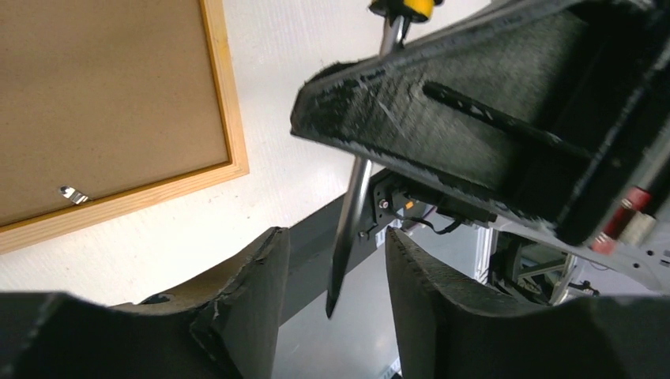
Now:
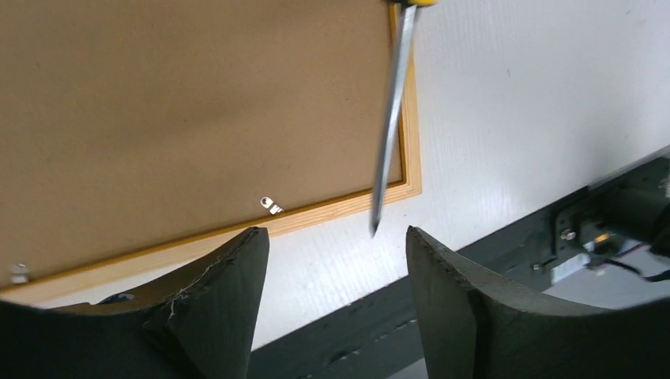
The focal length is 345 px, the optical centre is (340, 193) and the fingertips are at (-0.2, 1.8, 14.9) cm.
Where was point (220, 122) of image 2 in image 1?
out of view
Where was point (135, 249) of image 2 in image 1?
out of view
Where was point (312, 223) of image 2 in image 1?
[130, 209]
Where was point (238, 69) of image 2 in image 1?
out of view
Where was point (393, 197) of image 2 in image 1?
[220, 177]
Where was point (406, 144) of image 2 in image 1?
[228, 125]
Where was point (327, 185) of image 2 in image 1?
[143, 169]
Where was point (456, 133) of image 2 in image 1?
[278, 115]
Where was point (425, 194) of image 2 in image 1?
[253, 174]
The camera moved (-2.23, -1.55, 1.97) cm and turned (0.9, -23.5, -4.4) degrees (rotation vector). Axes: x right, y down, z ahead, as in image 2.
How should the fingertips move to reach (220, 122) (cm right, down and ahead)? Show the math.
In image 1: out of view, so can't triangulate
Depth by eye ≈ 25.4 cm
Right of the camera = (x - centre x) · depth / focal length = (220 - 340) · 25.4 / 345 = -8.8 cm
Down from the camera = (y - centre y) · depth / focal length = (122 - 193) · 25.4 / 345 = -5.2 cm
From the fingertips = (right, down, depth) - fingertips = (-8.8, -5.2, 25.4) - (-0.2, 1.8, 14.9) = (-8.6, -7.0, 10.5) cm
Between the fingers? no
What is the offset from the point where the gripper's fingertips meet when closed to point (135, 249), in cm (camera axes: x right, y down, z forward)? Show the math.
In image 1: out of view, so can't triangulate
Depth by eye ≈ 26.4 cm
Right of the camera ≈ -15.8 cm
Down from the camera ≈ 4.4 cm
From the fingertips = (right, down, depth) - fingertips = (-15.8, 4.4, 26.4) - (-0.2, 1.8, 14.9) = (-15.6, 2.6, 11.5) cm
Between the fingers? no
